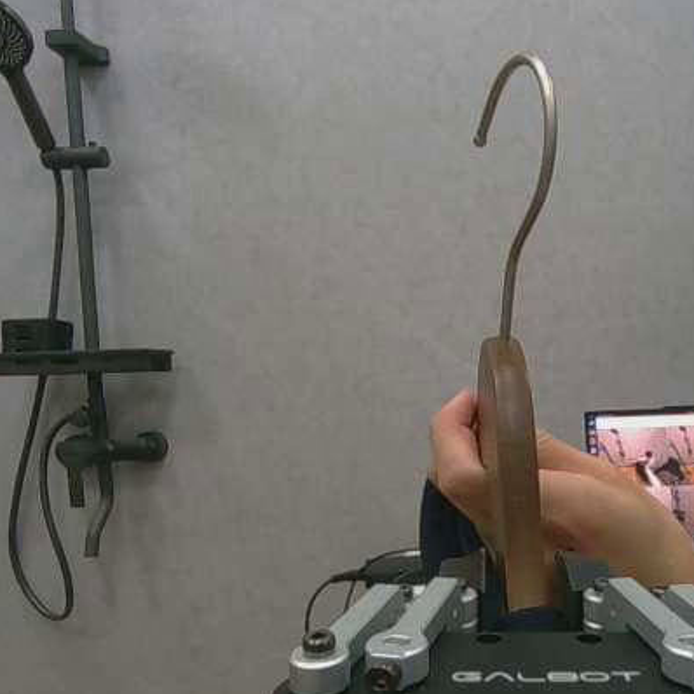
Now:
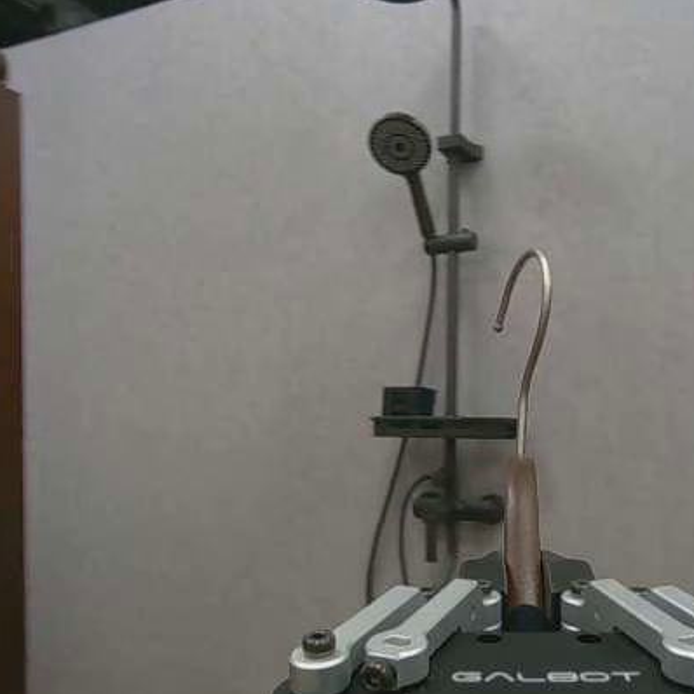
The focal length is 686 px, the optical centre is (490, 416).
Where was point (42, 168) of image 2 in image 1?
out of view
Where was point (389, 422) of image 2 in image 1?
[15, 360]
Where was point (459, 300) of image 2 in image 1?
[95, 223]
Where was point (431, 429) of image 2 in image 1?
[68, 365]
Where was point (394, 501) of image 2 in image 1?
[35, 447]
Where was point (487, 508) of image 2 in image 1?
[143, 445]
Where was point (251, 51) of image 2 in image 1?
out of view
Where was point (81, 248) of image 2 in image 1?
out of view
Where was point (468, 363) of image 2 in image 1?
[111, 293]
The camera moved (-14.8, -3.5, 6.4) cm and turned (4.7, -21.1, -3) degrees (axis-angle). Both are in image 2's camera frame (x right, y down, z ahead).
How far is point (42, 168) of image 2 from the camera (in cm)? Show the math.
Match in image 1: out of view, so can't triangulate
Estimated depth ≈ 189.7 cm
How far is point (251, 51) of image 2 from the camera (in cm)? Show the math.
Match in image 1: out of view, so can't triangulate
Estimated depth ≈ 160.9 cm
